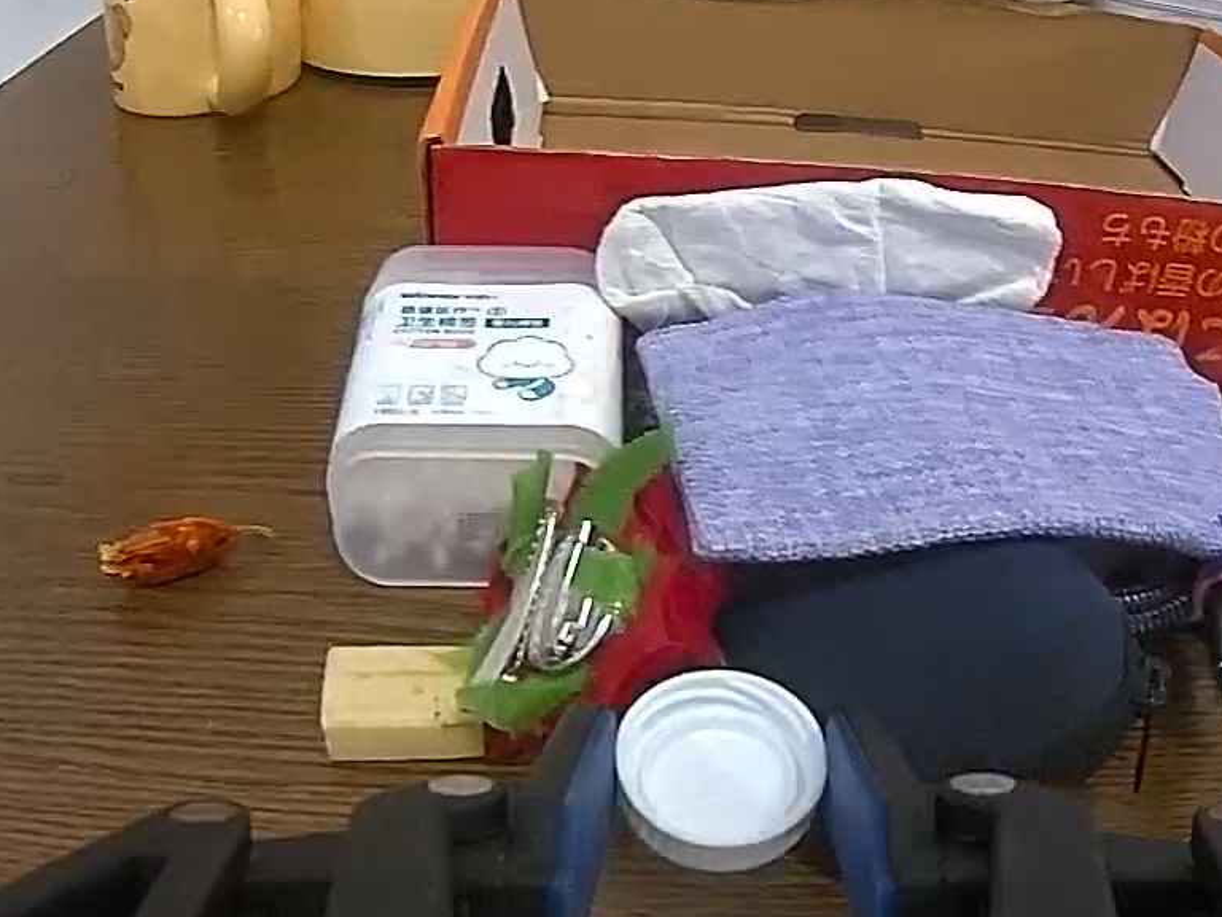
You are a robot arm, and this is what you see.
1. Between the cotton swab box and the dark blue case, what's closest to the camera?
The dark blue case
2. Length of the straight line joining the dark blue case at (942, 647) and the white round cap at (723, 769)? A rough figure will do.
7 centimetres
3. Checking: how far is the orange wrapper from my camera right now? A rough figure will do.
24 centimetres
4. Which is farther away in this picture, the yellow mug or the purple knitted pouch?
The yellow mug
5. Test: the cotton swab box width greater than 3 centimetres? True or false?
True
6. Which one is more in the foreground, the white round cap or the white cloth?
The white round cap
7. What distance is there between the yellow eraser block at (393, 706) and the yellow mug at (202, 13)? A rough figure will do.
37 centimetres
